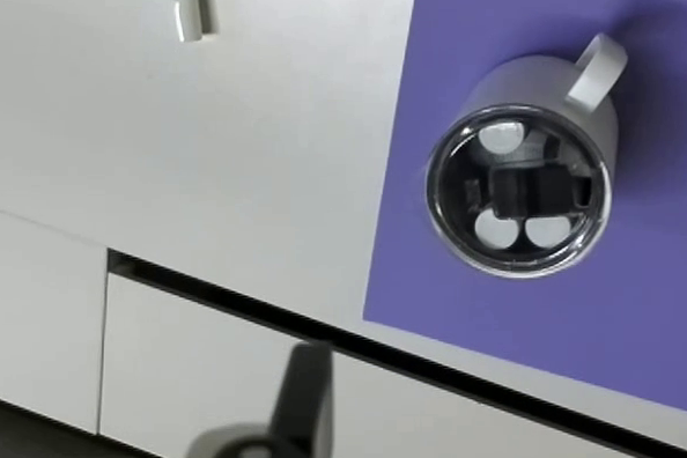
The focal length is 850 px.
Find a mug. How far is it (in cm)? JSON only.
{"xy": [522, 165], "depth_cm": 38.2}
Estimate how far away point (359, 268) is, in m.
0.54
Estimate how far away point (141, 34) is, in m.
0.50
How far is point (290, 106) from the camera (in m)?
0.50
